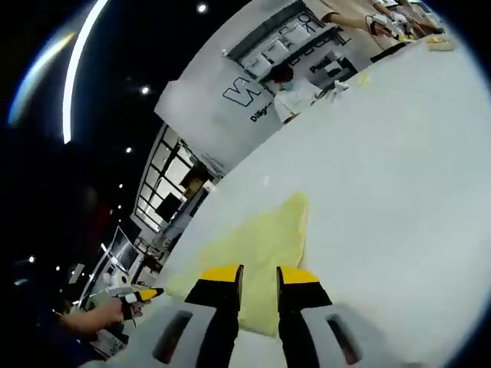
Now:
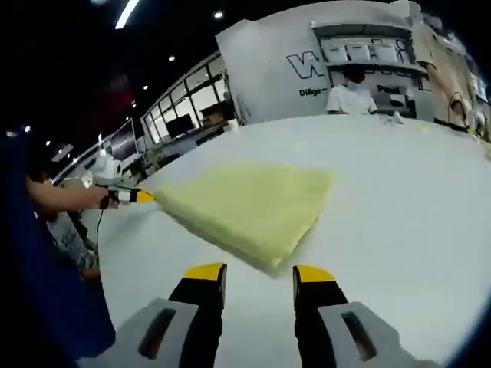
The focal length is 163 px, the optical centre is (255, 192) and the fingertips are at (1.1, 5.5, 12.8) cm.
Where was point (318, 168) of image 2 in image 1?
[291, 195]
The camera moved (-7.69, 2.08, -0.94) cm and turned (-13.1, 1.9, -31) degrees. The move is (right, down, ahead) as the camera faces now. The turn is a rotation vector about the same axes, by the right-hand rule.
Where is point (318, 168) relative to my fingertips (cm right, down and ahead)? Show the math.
Match in image 1: (291, 195)
Lens distortion: too large to triangulate
Estimated depth ≈ 32.7 cm
Right of the camera ≈ 13.5 cm
Down from the camera ≈ -5.1 cm
Offset = (right, down, depth) - fingertips = (13.5, -5.1, 32.7) - (1.1, 5.5, 12.8) = (12.4, -10.6, 19.9) cm
Between the fingers? no
